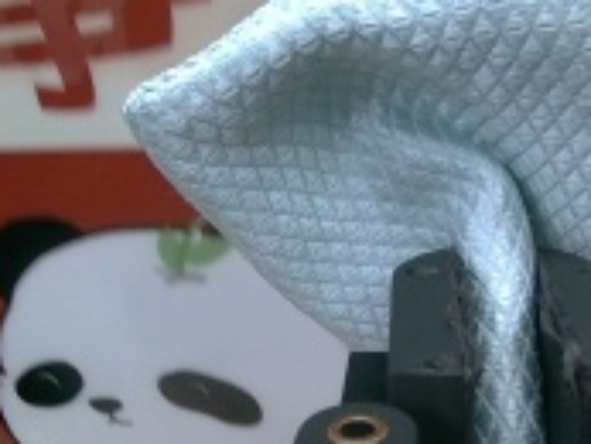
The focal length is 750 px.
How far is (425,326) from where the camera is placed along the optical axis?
8.0 centimetres

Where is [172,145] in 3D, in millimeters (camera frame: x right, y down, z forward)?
(-14, -9, 93)

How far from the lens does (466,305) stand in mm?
86

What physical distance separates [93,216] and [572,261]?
3.44 inches

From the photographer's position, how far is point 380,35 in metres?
0.083

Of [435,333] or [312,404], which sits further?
[312,404]

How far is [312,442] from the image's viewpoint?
68 mm

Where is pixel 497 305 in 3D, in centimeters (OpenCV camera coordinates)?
(2.4, 1.0, 8.5)

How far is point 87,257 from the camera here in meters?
0.148

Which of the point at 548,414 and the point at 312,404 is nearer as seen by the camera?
the point at 548,414

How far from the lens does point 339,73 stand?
8.6 centimetres

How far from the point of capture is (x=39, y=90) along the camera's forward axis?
13.0 cm

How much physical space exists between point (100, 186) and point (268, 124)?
5.6 cm

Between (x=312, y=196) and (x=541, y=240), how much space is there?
1.19 inches

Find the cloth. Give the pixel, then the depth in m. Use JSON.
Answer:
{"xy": [462, 83], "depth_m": 0.085}

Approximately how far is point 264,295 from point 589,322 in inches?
2.97

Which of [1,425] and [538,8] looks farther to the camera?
[1,425]

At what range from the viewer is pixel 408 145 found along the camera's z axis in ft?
0.301
